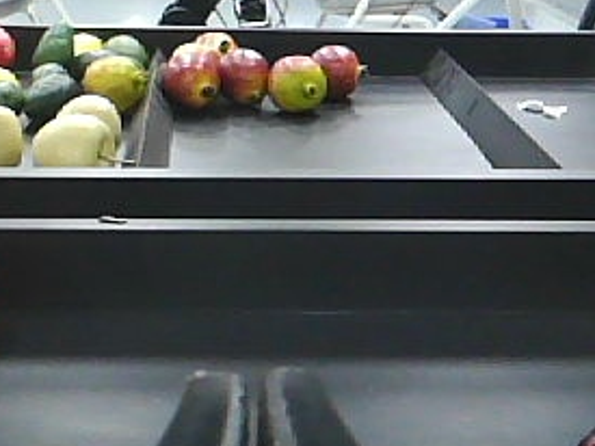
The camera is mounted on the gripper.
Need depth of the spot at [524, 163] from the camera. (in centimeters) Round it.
~116 centimeters
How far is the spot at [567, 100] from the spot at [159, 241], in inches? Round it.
~35 inches
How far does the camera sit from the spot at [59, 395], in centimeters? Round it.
~73 centimeters
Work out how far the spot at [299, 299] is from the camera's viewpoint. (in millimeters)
~862 millimeters
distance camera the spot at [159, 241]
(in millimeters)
~833 millimeters
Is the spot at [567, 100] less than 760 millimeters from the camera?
no
